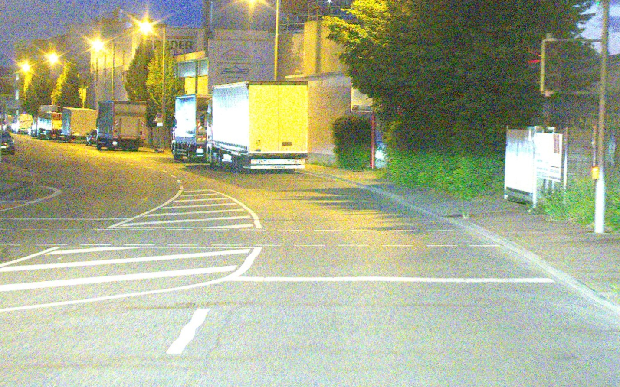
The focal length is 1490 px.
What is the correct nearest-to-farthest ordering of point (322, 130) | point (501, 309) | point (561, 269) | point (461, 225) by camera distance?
point (501, 309), point (561, 269), point (461, 225), point (322, 130)

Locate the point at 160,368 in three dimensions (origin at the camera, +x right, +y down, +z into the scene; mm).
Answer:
(-1066, 1240, 10642)

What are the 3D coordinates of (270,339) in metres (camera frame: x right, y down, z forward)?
(-0.33, 1.20, 12.23)

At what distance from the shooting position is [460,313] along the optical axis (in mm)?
14326

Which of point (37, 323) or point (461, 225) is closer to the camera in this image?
point (37, 323)

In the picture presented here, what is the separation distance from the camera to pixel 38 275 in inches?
716

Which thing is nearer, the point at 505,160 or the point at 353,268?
the point at 353,268

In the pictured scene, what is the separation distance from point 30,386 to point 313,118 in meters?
54.1

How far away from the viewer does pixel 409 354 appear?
450 inches

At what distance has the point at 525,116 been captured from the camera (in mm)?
38688

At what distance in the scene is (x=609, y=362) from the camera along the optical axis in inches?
436

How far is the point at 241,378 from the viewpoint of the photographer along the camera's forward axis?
10132 mm

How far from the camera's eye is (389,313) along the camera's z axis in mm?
14229

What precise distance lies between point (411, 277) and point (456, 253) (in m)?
4.17

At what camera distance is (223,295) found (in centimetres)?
1585

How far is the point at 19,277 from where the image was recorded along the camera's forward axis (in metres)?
17.8

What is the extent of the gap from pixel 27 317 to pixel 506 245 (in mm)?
12287

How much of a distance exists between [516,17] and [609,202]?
39.7ft

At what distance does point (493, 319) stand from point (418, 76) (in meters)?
31.0

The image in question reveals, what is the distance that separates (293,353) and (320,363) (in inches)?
23.5

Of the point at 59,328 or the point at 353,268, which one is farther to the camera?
the point at 353,268

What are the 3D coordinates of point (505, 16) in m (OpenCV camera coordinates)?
(5.04, -4.53, 38.13)

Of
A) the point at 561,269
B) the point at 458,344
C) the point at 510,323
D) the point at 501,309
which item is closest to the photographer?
the point at 458,344
